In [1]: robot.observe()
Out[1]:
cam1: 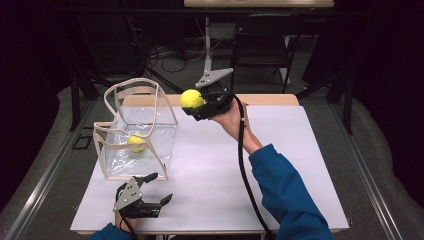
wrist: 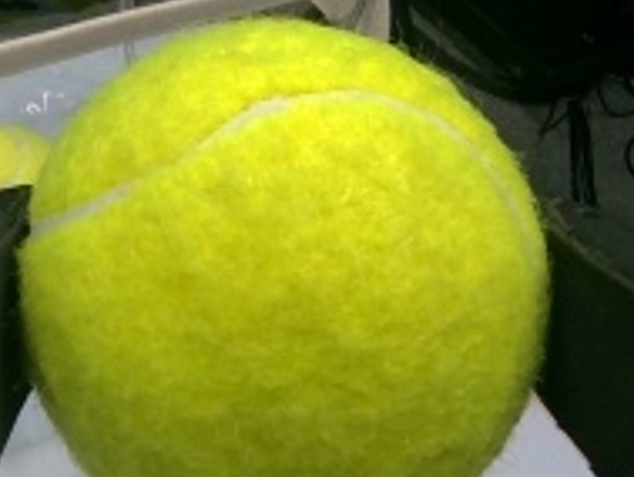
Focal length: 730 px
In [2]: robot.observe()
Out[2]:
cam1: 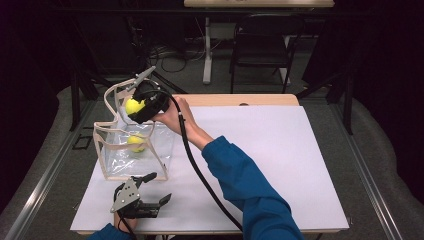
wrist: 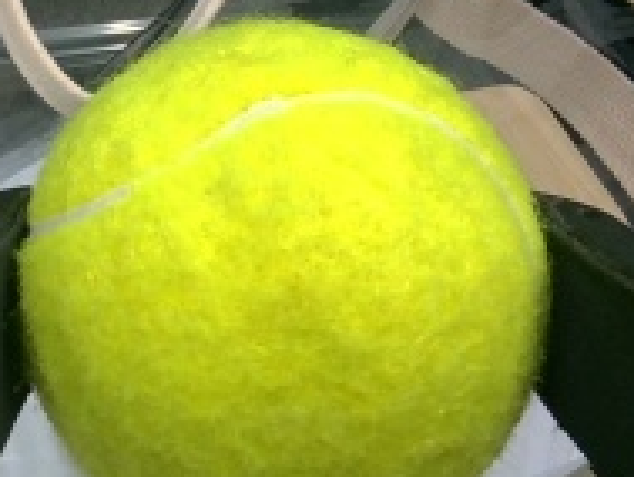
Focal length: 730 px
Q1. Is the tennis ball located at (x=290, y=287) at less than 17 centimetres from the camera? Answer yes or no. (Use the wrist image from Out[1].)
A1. Yes.

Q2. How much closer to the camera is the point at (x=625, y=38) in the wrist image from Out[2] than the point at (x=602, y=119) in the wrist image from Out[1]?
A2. 145.7 centimetres.

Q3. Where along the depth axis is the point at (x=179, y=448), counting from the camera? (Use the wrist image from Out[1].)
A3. 7.6 centimetres.

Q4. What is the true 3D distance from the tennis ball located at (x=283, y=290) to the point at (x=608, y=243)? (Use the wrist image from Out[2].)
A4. 4.2 centimetres.

